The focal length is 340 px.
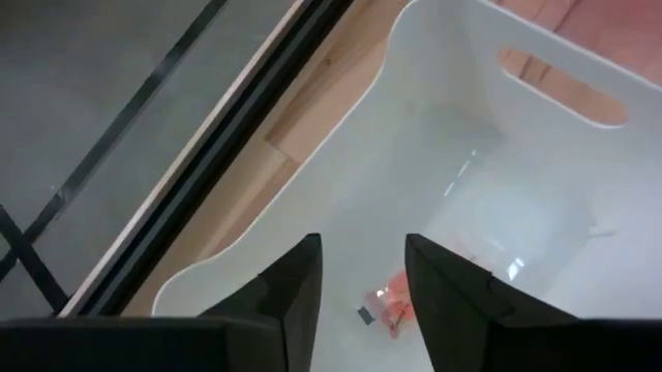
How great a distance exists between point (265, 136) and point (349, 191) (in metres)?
0.076

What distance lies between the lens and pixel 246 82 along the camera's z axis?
8.95 inches

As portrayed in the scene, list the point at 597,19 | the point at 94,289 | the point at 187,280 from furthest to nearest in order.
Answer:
the point at 94,289 → the point at 597,19 → the point at 187,280

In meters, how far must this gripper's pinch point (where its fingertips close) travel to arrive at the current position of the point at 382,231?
0.092

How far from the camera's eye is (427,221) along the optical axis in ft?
0.636

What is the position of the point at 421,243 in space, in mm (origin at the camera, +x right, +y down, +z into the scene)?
(25, 16, 96)

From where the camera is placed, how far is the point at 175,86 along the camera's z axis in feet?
4.134

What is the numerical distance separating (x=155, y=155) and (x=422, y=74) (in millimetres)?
1261

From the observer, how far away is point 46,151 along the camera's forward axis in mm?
1361

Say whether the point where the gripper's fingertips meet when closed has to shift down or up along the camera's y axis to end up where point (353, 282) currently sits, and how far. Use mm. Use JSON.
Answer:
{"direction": "down", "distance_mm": 36}

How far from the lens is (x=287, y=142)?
9.06 inches

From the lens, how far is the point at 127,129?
1.275m

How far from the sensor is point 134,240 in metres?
0.223

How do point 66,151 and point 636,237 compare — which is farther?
point 66,151

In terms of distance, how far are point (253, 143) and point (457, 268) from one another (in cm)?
18.6

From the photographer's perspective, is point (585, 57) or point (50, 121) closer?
point (585, 57)

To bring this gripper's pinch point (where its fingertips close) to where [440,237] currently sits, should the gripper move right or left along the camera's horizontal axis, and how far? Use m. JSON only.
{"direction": "right", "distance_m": 0.050}

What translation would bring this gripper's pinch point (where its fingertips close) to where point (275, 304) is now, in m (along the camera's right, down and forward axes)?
(-0.021, 0.002, -0.048)

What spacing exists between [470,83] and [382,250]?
103 millimetres

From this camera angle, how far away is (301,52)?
0.759 feet

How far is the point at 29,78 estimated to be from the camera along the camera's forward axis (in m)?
1.484

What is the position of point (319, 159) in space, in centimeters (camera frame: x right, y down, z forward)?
(-0.7, -1.4, 16.4)

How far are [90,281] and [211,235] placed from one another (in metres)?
0.087

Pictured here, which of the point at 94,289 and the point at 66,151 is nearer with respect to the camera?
the point at 94,289

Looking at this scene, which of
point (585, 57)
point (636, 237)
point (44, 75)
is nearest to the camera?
point (585, 57)

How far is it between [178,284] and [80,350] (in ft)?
0.376

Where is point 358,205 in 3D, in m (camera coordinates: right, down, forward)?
(0.015, 0.010, 0.205)
